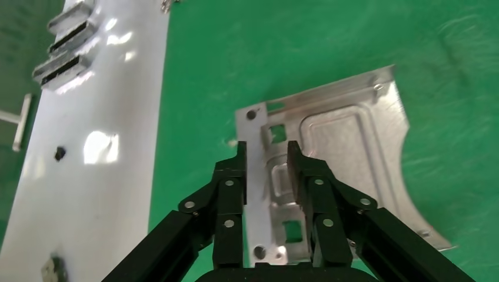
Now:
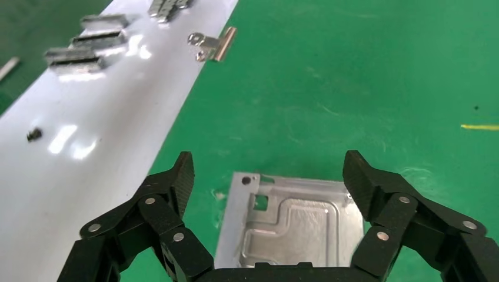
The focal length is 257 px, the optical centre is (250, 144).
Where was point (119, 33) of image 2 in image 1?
[86, 23]
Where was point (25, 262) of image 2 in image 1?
[99, 261]
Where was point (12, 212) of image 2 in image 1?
[72, 224]
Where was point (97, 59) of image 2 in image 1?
[78, 58]
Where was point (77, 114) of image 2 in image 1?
[84, 119]
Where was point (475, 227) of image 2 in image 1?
on the gripper
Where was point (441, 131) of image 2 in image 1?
out of view
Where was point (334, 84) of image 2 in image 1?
out of view
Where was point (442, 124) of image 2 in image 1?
out of view
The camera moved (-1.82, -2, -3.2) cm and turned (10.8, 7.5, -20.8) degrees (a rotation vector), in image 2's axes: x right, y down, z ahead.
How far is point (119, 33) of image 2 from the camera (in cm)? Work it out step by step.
In image 1: (86, 23)
Lens distortion: small
Without the rotation = (86, 23) rotated by (-10.8, -7.5, 20.8) degrees = (100, 16)
Shift in x = 100 - 119 = -19 px
Pixels from centre = 100 - 250 = -150 px
Depth = (focal length * move right - pixels from centre * move ahead) / shift = (257 * (-1.82) - (-150) * (-3.2)) / (-19) = (-467.74 - 480) / (-19) = -947.74 / (-19) = 49.9 cm
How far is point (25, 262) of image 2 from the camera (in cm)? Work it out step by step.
In image 1: (99, 261)
Lens distortion: small
Without the rotation = (99, 261) rotated by (-10.8, -7.5, 20.8) degrees = (-18, 257)
Shift in x = -18 - 25 = -43 px
Pixels from centre = -18 - 250 = -268 px
Depth = (focal length * move right - pixels from centre * move ahead) / shift = (257 * (-1.82) - (-268) * (-3.2)) / (-43) = (-467.74 - 857.6) / (-43) = -1325.34 / (-43) = 30.8 cm
